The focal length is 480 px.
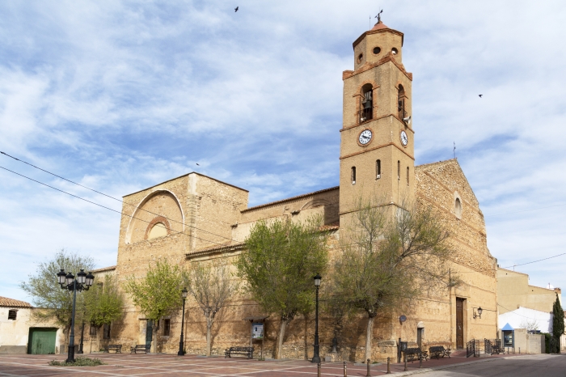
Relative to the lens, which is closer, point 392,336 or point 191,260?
point 392,336

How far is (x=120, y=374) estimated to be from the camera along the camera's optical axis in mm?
16562

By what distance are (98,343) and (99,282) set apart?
482cm

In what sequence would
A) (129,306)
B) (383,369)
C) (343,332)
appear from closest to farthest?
(383,369), (343,332), (129,306)

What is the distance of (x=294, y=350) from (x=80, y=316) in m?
17.7

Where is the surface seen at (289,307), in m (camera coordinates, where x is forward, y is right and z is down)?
(23.31, 0.29, 5.78)

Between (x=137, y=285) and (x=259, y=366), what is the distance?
53.2 ft

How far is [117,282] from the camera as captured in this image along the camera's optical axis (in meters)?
39.1

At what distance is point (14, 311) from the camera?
33.2 metres

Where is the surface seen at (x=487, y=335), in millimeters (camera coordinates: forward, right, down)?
(32844, 14006, 10028)

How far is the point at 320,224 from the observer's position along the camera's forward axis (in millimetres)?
26000

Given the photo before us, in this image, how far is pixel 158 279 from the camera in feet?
104

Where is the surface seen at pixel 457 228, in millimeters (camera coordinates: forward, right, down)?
(30781, 11159, 2563)

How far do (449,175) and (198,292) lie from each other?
56.9 feet

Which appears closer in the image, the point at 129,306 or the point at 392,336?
the point at 392,336

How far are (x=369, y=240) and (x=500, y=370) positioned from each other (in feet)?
24.5

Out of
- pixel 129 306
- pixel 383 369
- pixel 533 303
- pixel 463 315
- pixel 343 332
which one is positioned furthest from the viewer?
pixel 533 303

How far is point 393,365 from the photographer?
68.5 ft

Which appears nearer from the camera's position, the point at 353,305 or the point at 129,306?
the point at 353,305

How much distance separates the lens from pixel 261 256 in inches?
946

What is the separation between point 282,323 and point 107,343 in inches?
795

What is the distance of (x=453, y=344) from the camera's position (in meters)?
27.4

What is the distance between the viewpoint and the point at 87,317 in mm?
35125
